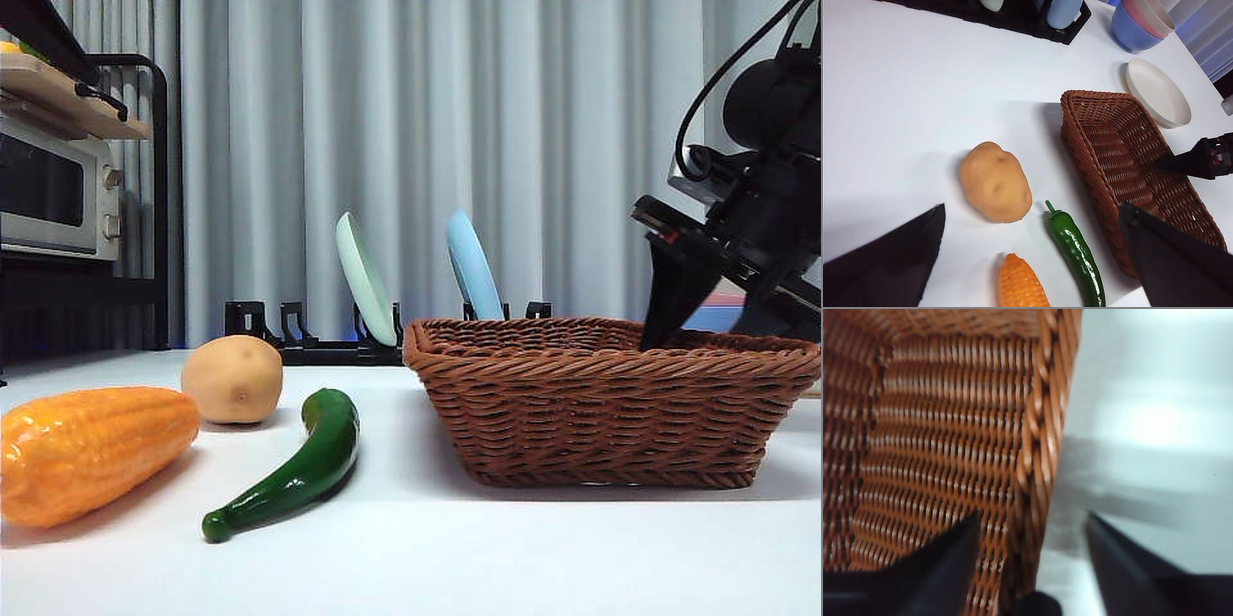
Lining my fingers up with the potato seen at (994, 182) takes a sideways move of 1.5in to the left.
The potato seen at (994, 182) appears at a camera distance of 11.4in.
